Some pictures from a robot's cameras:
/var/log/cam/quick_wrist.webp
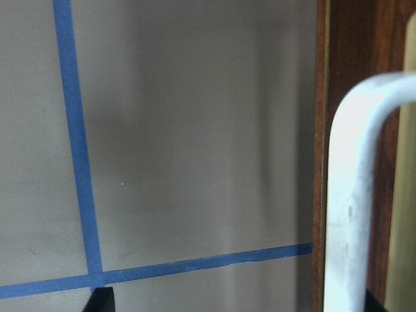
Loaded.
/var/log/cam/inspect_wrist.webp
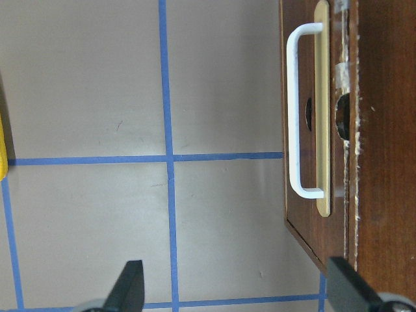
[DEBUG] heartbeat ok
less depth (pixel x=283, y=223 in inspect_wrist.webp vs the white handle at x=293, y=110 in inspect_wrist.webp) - the white handle at x=293, y=110 in inspect_wrist.webp
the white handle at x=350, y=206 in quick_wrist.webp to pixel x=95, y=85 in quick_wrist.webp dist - 169 mm
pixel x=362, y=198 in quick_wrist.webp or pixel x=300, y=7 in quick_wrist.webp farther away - pixel x=300, y=7 in quick_wrist.webp
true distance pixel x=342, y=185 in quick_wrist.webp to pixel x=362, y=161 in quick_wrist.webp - 11 mm
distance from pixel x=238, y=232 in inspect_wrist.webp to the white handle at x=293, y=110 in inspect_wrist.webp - 248 mm
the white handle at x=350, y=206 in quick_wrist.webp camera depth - 127 mm
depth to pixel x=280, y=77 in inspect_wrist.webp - 428 mm
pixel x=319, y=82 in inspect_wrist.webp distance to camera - 290 mm
